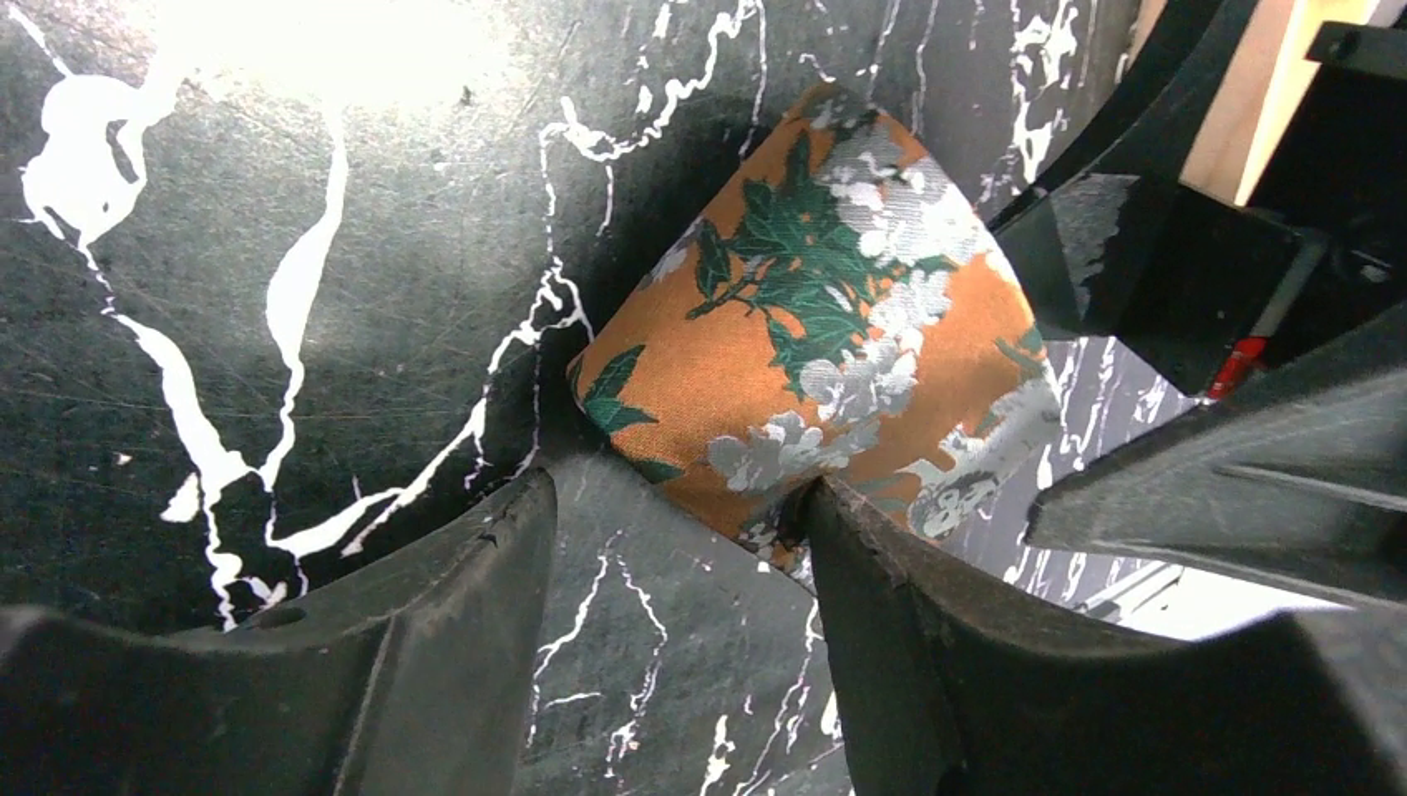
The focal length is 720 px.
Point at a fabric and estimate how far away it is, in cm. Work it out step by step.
Location: (818, 347)
Edges: (694, 513), (976, 215)
Span in the image = √((976 - 694)² + (513 - 215)²) = 410 px
Physical span ≈ 7.3 cm
Distance = focal length · physical span / span in the image = 720 · 7.3 / 410 = 12.8 cm
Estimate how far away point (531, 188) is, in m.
0.130
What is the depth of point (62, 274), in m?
0.091
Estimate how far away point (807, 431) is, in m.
0.130
